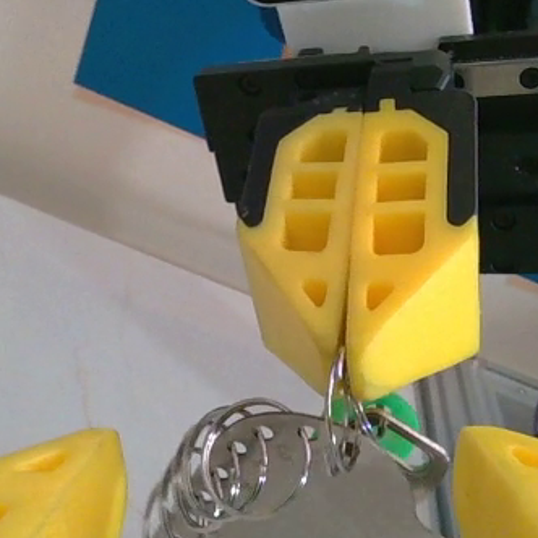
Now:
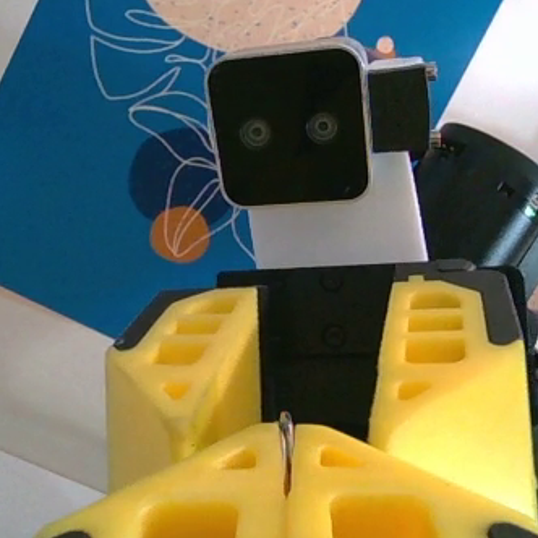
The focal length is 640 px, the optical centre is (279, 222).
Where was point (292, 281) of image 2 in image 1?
moved
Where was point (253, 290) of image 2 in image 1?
moved
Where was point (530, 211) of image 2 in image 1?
moved
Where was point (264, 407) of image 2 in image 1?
moved
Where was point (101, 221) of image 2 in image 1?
[235, 45]
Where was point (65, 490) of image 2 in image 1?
[221, 294]
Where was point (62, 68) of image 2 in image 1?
out of view
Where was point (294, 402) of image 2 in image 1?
moved
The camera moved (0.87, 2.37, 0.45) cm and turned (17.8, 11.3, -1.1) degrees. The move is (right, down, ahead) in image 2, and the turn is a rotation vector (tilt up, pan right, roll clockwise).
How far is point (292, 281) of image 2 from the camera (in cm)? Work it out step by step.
Same point in image 1: it moved, so can't triangulate
Estimated depth ≈ 17.4 cm
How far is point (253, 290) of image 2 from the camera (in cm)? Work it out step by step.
Same point in image 1: it moved, so can't triangulate
Estimated depth ≈ 15.5 cm
